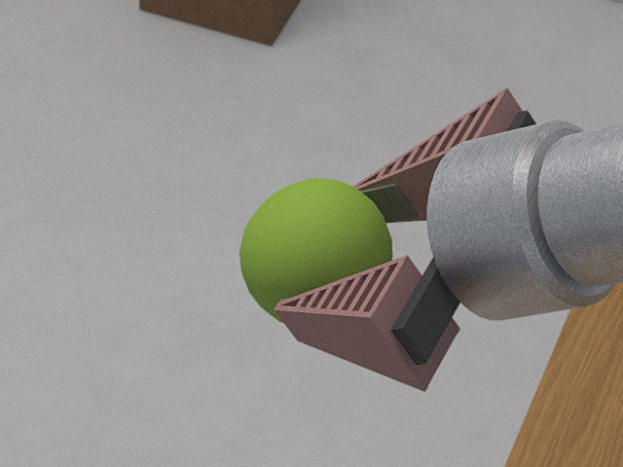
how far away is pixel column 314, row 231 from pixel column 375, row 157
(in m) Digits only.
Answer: 1.60
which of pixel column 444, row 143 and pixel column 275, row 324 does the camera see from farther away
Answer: pixel column 275, row 324
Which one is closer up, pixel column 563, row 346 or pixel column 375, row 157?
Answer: pixel column 563, row 346
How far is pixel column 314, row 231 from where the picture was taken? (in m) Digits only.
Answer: 0.89
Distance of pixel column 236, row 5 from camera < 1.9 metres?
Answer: No.
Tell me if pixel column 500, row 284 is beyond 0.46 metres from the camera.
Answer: Yes.
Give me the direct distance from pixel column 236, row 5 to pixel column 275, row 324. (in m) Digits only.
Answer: 0.46
